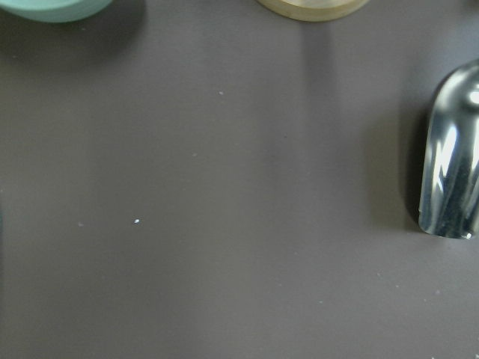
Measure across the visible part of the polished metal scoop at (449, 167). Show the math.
Actual size ≈ 13.4 cm
Edge pixels: (449, 75), (449, 237)
Size in pixels = 237 - 75 = 162 px
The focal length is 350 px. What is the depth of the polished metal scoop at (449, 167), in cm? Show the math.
Distance = focal length · actual size / size in pixels = 350 · 13.4 / 162 = 29.0 cm
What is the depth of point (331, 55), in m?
0.302
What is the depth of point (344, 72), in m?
0.302
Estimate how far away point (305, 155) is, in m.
0.294
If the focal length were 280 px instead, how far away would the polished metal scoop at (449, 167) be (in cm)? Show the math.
Distance = focal length · actual size / size in pixels = 280 · 13.4 / 162 = 23.2 cm
